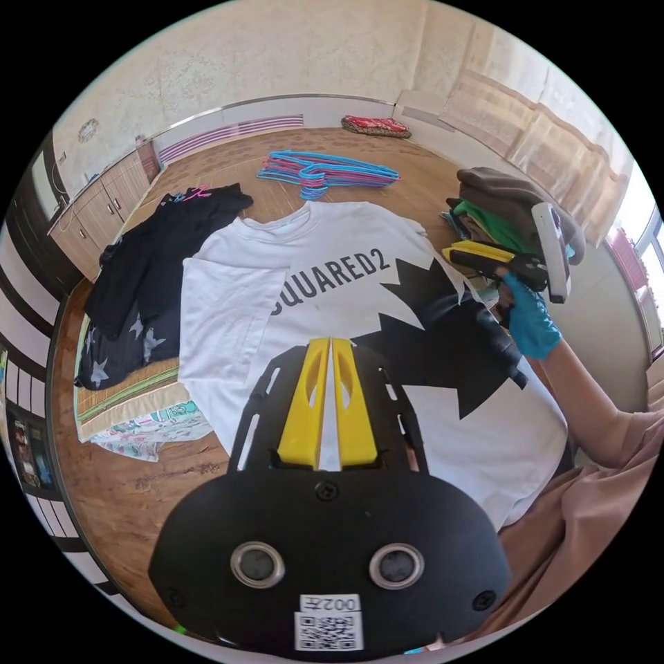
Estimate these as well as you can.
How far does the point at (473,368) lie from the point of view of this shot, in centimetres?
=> Approximately 29.3 cm.
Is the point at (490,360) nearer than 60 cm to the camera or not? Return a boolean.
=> True
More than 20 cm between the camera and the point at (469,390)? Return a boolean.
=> True
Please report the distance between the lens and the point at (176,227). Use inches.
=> Approximately 14.7 in.
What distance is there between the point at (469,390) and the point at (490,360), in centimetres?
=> Approximately 8.5 cm.
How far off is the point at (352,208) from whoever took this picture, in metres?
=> Approximately 0.463 m.
